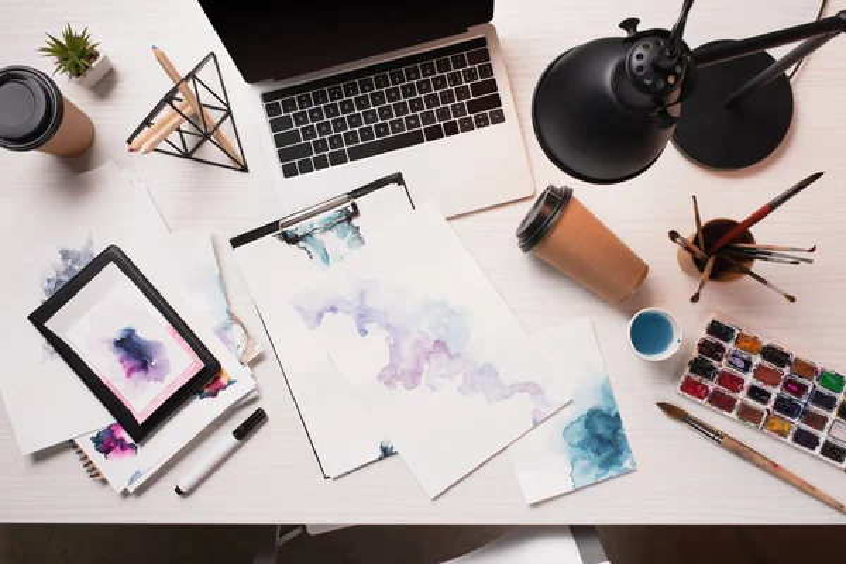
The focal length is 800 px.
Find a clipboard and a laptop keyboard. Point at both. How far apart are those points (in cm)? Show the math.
Clipboard: pixel (286, 330), depth ≈ 93.4 cm
Laptop keyboard: pixel (384, 109), depth ≈ 93.3 cm
Gap across the image ≈ 28.1 cm
Depth gap = 93.4 − 93.3 = 0.1 cm
Total distance = √(gap across the image² + depth gap²) = √(28.1² + 0.1²) = 28.1 cm
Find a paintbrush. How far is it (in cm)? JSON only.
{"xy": [764, 212], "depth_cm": 81.1}
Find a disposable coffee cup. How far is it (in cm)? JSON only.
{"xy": [580, 246], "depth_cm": 87.2}
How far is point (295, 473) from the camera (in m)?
0.926
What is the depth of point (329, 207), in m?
0.933
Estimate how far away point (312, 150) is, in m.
0.936
